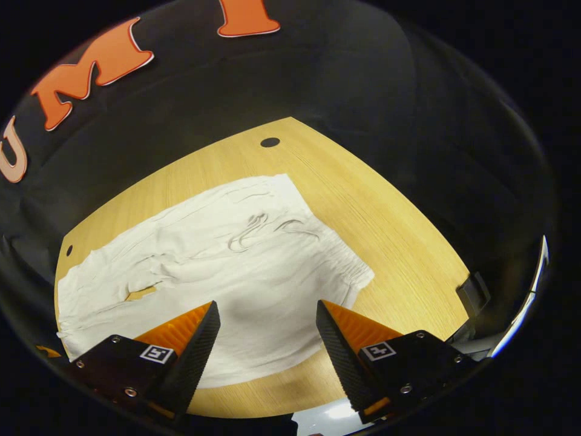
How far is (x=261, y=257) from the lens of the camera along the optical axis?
26.8 cm

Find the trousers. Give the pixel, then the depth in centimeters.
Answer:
(238, 266), 26.1 centimeters

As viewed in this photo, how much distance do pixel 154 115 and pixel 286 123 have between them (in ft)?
1.317

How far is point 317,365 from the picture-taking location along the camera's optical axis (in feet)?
0.567

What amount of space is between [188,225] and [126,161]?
0.330m

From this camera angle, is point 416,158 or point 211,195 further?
point 416,158

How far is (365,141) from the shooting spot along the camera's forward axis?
0.623m

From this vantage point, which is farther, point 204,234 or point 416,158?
point 416,158

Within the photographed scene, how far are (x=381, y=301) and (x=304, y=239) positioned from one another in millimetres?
154

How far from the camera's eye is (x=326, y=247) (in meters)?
0.259

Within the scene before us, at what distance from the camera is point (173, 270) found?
0.871ft

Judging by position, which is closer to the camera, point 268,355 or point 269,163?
point 268,355

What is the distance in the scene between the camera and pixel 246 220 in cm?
31.7

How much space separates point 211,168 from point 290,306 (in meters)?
0.408

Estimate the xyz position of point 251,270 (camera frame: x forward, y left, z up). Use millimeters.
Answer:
(255, 53, -84)

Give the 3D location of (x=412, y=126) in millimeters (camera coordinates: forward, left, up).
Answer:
(517, -455, 368)

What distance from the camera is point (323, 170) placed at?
397 mm

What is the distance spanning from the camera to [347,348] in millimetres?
77
